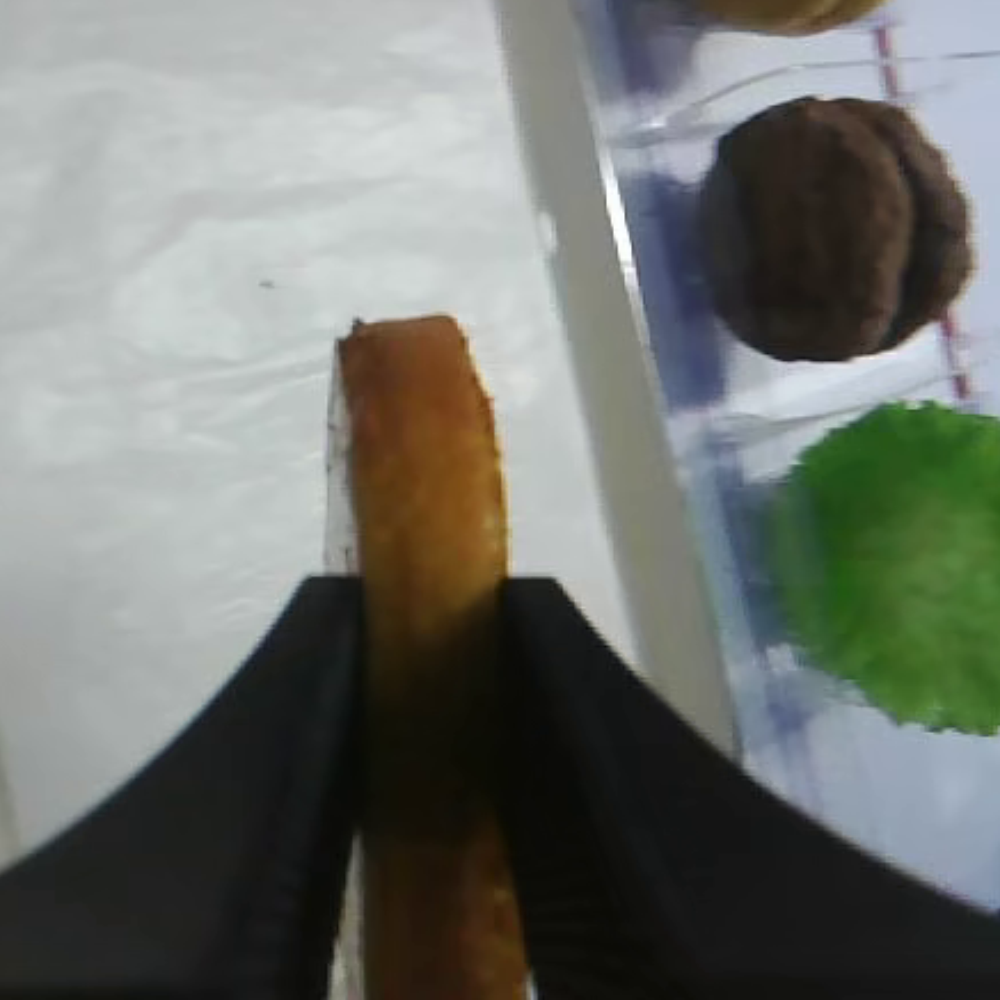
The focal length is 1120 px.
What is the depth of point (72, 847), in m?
0.069
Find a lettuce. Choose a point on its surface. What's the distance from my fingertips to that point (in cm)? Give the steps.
Where the fingertips would meet: pixel (433, 657), depth ≈ 12.1 cm
Lettuce: pixel (953, 564), depth ≈ 38.5 cm
Forward = object depth - fingertip depth = 38.5 - 12.1 = 26.4 cm
Right of the fingertips ≈ 17.9 cm
Down from the fingertips ≈ 2.8 cm
Straight-line distance = √(forward² + right² + down²) = √(26.4² + 17.9² + 2.8²) = 32.0 cm
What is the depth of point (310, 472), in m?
0.323
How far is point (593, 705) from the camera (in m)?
0.088
